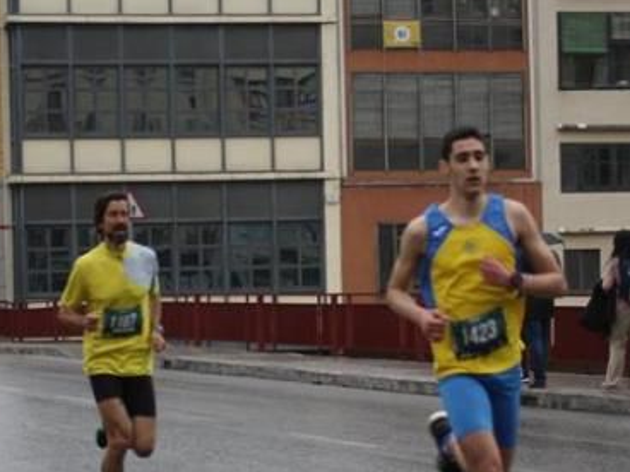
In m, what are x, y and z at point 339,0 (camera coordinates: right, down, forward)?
(0.65, -6.20, 52.36)

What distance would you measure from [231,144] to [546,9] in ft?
30.4

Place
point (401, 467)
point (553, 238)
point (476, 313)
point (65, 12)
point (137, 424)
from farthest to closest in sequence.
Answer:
1. point (65, 12)
2. point (553, 238)
3. point (401, 467)
4. point (137, 424)
5. point (476, 313)

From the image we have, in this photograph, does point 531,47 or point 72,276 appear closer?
point 72,276

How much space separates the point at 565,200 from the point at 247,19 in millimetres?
9775

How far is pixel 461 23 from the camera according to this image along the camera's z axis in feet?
175

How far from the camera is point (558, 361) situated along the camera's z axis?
26046 millimetres

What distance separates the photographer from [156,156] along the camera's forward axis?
5132cm

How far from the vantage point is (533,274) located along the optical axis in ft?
25.7

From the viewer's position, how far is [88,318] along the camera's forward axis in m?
11.1

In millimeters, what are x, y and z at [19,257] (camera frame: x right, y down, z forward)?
(-7545, 548, 50457)

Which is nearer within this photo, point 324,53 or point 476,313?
point 476,313

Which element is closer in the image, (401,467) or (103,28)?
(401,467)

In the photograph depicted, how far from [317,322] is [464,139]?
25.2m

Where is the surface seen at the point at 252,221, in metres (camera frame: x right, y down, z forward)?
(-1.64, -0.38, 51.76)

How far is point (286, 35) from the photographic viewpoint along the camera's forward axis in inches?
2055

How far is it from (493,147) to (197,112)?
8116mm

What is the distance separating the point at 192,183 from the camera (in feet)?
169

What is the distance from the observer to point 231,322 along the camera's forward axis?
1435 inches

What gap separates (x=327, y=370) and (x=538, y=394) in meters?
5.94

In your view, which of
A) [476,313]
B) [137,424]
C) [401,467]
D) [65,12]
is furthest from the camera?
[65,12]

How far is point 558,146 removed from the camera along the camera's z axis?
52960 millimetres

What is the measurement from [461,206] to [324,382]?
18.8 meters
